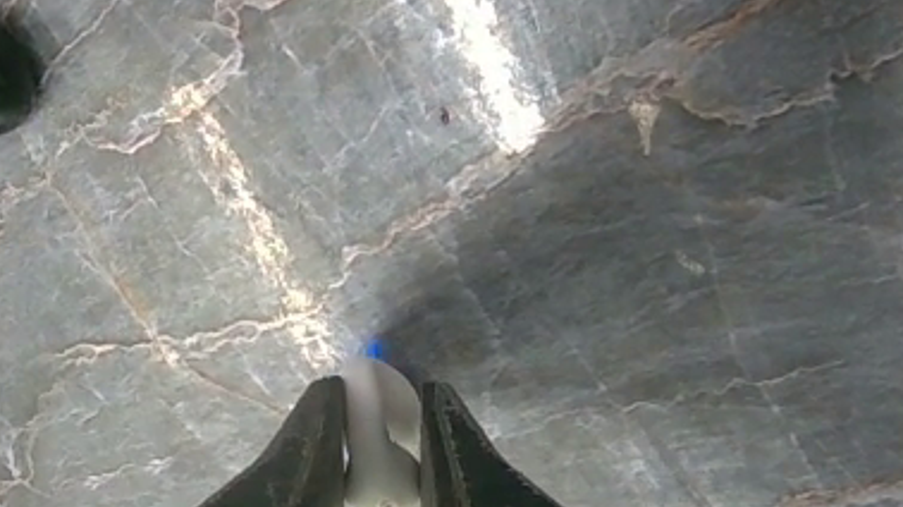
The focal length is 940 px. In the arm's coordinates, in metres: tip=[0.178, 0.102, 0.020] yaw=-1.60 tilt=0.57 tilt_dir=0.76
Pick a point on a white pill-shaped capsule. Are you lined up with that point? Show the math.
White pill-shaped capsule: pixel (383, 400)
Going straight down, the gripper lands at: (385, 400)
Gap right in the picture ~ 0.000 m
Gap up in the picture ~ 0.000 m
Picture right, in the arm's axes = (cos(yaw), sin(yaw)) = (cos(-1.60), sin(-1.60)) = (-0.029, -1.000)
Picture up, in the arm's axes = (-sin(yaw), cos(yaw)) = (1.000, -0.029)
Move = gap right * picture right + gap up * picture up = 0.000 * (-0.029, -1.000) + 0.000 * (1.000, -0.029) = (0.000, 0.000) m
Target = tip + move = (0.178, 0.102) + (0.000, 0.000) = (0.178, 0.102) m
Length of the move = sqrt(0.000**2 + 0.000**2) = 0.000 m
Lined up (within 0.02 m)? 0.000 < 0.02, so yes
